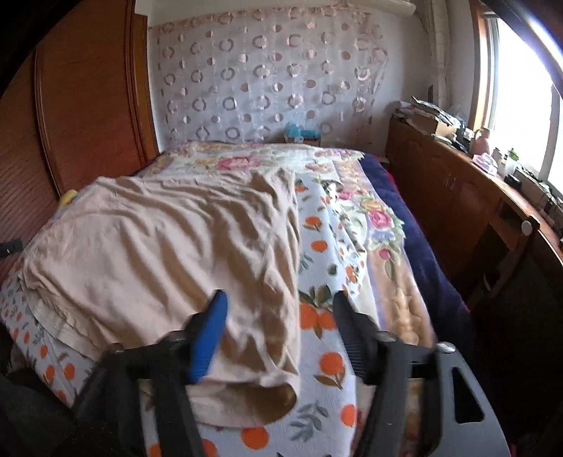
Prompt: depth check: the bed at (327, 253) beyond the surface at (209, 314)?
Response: Yep.

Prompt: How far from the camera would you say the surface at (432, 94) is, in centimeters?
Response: Roughly 128.2 cm.

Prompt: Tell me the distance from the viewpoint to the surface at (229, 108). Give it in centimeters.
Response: Estimated at 178.0 cm.

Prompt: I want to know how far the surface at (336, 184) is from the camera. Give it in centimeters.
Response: 107.5 cm or so.

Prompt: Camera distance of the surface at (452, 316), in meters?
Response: The depth is 0.466 m.

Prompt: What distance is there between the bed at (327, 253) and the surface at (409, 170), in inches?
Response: About 64.9 in, straight-line.

